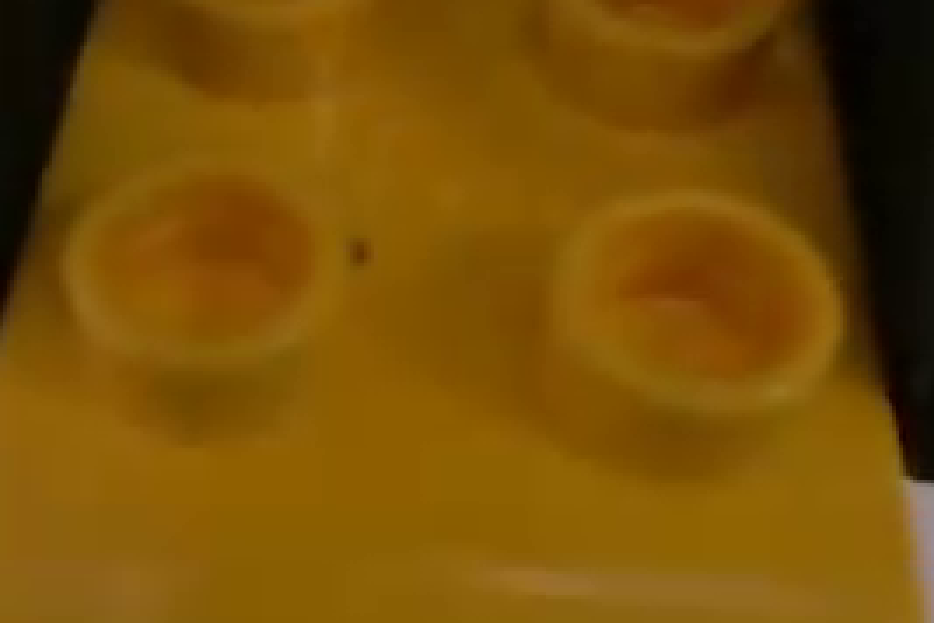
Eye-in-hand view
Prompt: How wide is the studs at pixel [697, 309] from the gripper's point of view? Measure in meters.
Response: 0.01

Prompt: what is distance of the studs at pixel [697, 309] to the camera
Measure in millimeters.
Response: 50

